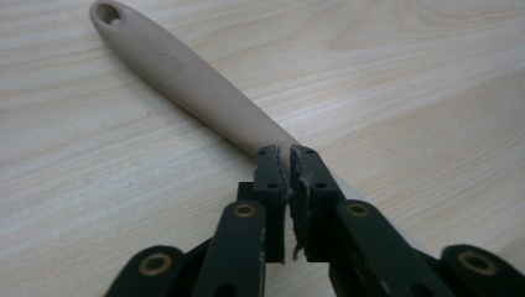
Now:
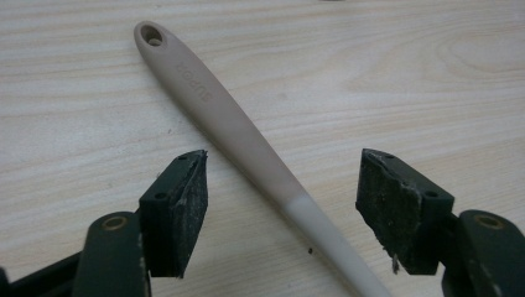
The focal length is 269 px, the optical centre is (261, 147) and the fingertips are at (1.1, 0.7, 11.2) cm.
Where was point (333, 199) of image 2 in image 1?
[341, 160]
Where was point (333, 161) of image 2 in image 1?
[332, 120]
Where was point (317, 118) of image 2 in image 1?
[306, 80]
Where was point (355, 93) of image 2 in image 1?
[339, 51]
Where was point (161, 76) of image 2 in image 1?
[126, 55]
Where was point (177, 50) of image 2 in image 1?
[138, 23]
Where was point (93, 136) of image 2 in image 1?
[61, 130]
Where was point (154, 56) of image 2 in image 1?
[114, 35]
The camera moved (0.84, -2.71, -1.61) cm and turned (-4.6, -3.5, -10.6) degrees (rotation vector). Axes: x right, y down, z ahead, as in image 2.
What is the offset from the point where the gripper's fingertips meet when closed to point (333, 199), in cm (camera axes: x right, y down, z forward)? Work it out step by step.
Match in image 1: (341, 160)
Lens distortion: small
Corrected for the turn = (341, 160) rotated by (4.6, 3.5, 10.6) degrees = (357, 155)
Parallax in y = 155 − 199 = -44 px
Pixels from centre = 155 − 147 = 8 px
Depth = (focal length × move down − pixels from centre × move ahead) ÷ parallax = (269 × (-2.71) − 8 × (-1.61)) ÷ (-44) = (-728.99 − (-12.88)) ÷ (-44) = -716.11 ÷ (-44) = 16.3 cm
Right of the camera = (x − centre x) × depth ÷ focal length = (333 − 261) × 16.3 ÷ 269 = 4.4 cm
Down from the camera = (y − centre y) × depth ÷ focal length = (199 − 147) × 16.3 ÷ 269 = 3.2 cm
From the fingertips = (right, down, depth) − fingertips = (4.4, 3.2, 16.3) − (1.1, 0.7, 11.2) = (3.3, 2.5, 5.1) cm
Would closing now pinch that exact spot? no
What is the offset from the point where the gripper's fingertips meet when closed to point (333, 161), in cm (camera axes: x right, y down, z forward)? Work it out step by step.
Match in image 1: (332, 120)
Lens distortion: small
Corrected for the turn = (332, 120) rotated by (4.6, 3.5, 10.6) degrees = (356, 113)
Parallax in y = 113 − 161 = -48 px
Pixels from centre = 113 − 147 = -34 px
Depth = (focal length × move down − pixels from centre × move ahead) ÷ parallax = (269 × (-2.71) − (-34) × (-1.61)) ÷ (-48) = (-728.99 − 54.74) ÷ (-48) = -783.73 ÷ (-48) = 16.3 cm
Right of the camera = (x − centre x) × depth ÷ focal length = (333 − 261) × 16.3 ÷ 269 = 4.4 cm
Down from the camera = (y − centre y) × depth ÷ focal length = (161 − 147) × 16.3 ÷ 269 = 0.8 cm
From the fingertips = (right, down, depth) − fingertips = (4.4, 0.8, 16.3) − (1.1, 0.7, 11.2) = (3.3, 0.1, 5.1) cm
Would closing now pinch that exact spot? no
